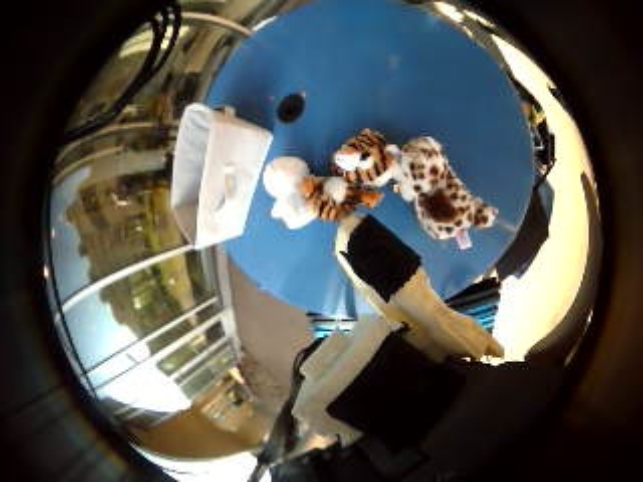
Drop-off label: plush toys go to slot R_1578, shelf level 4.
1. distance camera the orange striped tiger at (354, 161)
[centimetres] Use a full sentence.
The depth of the orange striped tiger at (354, 161) is 19.5 cm.
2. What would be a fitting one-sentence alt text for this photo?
A fisheye view shows a gripper reaching towards plush animals beside a white bin on a round blue table.
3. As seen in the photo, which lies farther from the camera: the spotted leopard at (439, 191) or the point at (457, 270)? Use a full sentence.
Seen from the camera, of the spotted leopard at (439, 191) and the point at (457, 270) the further one is the point at (457, 270).
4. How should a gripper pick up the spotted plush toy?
Gently, around its soft body
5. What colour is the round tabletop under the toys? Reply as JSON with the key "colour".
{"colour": "blue"}
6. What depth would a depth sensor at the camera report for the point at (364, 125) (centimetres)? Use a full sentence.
The point at (364, 125) has a depth from the camera of 23.0 cm.
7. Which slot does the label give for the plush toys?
R_1578
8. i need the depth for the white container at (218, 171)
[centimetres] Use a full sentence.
The distance from the camera to the white container at (218, 171) is 25.2 cm.
